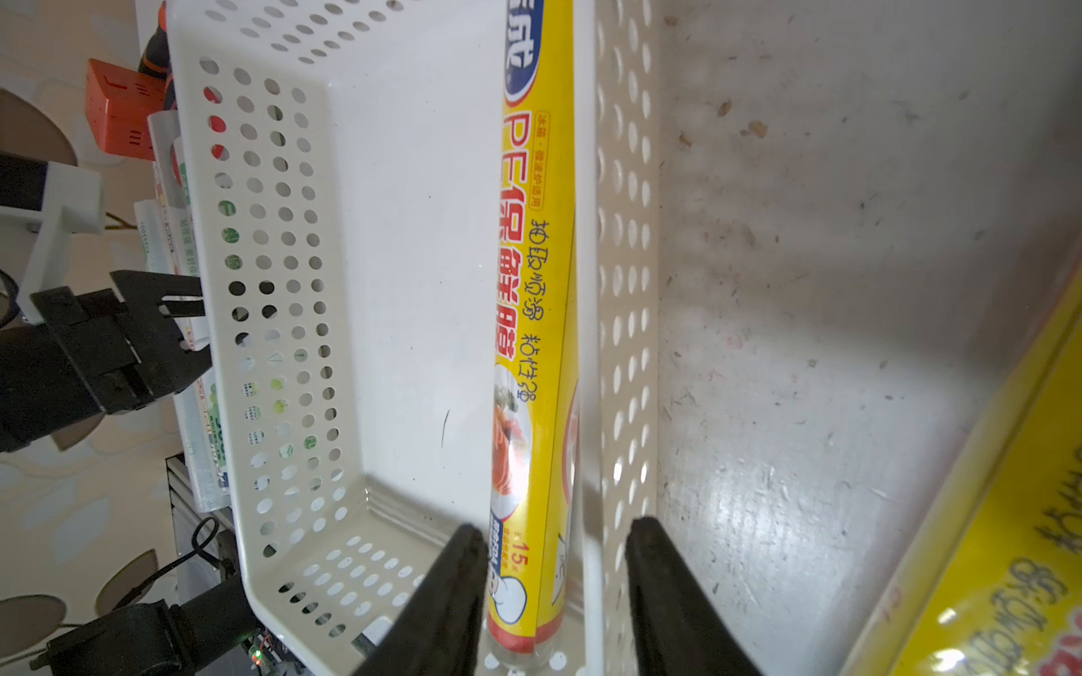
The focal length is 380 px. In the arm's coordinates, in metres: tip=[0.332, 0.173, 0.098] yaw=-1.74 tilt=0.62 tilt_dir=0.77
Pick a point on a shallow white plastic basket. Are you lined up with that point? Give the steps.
Shallow white plastic basket: at (351, 301)
Going straight down, the gripper lands at: (648, 431)
Error right in the picture ≈ -0.216 m
Error up in the picture ≈ 0.050 m
Picture right, in the arm's axes = (cos(yaw), sin(yaw)) = (cos(-1.74), sin(-1.74)) = (-0.168, -0.986)
Picture up, in the arm's axes = (-sin(yaw), cos(yaw)) = (0.986, -0.168)
Move = error right · picture right + error up · picture up = -0.216 · (-0.168, -0.986) + 0.050 · (0.986, -0.168) = (0.086, 0.205) m
New position = tip + move = (0.332, 0.173) + (0.086, 0.205) = (0.418, 0.378) m
Distance to move = √(0.086² + 0.205²) = 0.222 m
Lined up (within 0.02 m)? 0.222 ≥ 0.02, so no
